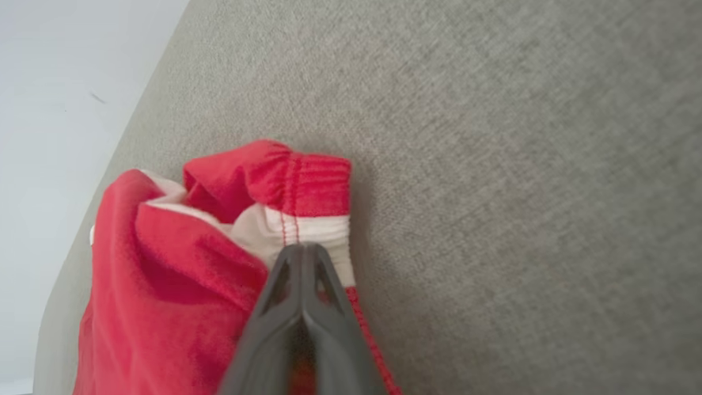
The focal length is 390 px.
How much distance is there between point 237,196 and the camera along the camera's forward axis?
0.13m

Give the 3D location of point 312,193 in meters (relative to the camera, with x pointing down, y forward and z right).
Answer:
(-0.001, 0.115, -0.012)

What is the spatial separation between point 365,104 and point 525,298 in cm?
7.4

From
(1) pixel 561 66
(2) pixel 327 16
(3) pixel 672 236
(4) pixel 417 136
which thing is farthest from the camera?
(2) pixel 327 16

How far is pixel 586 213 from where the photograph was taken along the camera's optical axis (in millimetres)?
76

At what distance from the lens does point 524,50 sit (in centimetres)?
9.3

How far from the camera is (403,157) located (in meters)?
0.11

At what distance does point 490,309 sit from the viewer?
0.276 feet

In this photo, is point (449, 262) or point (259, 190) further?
point (259, 190)

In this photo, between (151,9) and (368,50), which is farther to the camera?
(151,9)

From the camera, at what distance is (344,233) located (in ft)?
0.38

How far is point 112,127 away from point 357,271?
470 millimetres

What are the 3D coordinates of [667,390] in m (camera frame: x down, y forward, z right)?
(0.030, 0.061, 0.050)

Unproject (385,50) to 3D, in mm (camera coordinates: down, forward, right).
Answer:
(-44, 125, 10)

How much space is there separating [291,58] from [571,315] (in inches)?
5.27

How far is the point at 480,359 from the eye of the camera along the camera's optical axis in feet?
0.27

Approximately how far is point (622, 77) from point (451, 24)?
0.05 metres

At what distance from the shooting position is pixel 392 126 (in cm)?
11.6

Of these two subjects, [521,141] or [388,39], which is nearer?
[521,141]

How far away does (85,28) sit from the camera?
0.37 meters

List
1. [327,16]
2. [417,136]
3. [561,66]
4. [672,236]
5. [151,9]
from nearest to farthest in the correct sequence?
[672,236] < [561,66] < [417,136] < [327,16] < [151,9]

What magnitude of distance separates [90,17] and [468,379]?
448 millimetres

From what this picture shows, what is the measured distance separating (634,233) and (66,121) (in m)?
0.54
